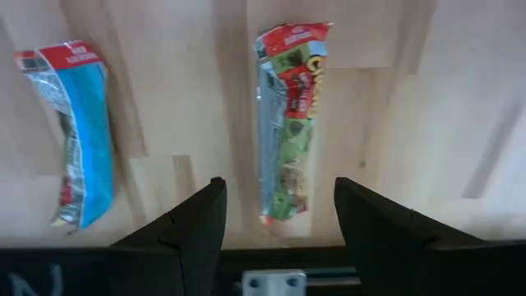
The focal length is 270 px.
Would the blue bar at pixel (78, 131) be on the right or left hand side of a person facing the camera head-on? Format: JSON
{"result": "right"}
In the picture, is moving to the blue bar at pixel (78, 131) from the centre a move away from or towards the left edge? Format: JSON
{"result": "towards"}
